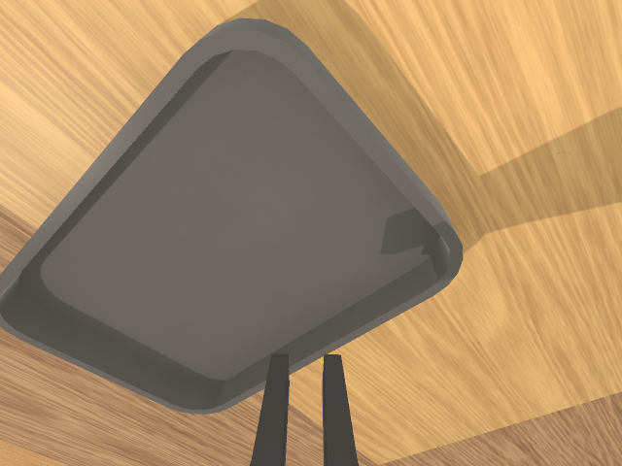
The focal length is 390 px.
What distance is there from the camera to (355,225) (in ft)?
0.410

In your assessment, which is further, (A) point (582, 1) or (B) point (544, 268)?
(B) point (544, 268)

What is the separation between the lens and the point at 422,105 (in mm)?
105

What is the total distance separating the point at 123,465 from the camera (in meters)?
0.241

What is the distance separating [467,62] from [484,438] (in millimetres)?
211

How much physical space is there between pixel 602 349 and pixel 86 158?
213 millimetres

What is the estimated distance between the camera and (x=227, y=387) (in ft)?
0.566

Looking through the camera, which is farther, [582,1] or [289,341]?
[289,341]

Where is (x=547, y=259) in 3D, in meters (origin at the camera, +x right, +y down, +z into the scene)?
(0.084, 0.010, 0.138)

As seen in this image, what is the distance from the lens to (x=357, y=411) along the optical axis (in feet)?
0.656

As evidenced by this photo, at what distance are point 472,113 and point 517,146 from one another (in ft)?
0.060

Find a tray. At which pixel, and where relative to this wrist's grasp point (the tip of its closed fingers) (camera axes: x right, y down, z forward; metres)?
(230, 230), offset (-0.025, -0.038, 0.021)

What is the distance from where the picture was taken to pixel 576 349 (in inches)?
6.68

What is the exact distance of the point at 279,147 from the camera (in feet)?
0.356

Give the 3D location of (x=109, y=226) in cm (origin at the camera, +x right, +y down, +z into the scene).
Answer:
(-6.5, -0.2, 12.5)

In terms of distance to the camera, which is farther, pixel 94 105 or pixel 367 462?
pixel 367 462

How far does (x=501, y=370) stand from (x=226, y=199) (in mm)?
148

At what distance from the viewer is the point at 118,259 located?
13.3 cm
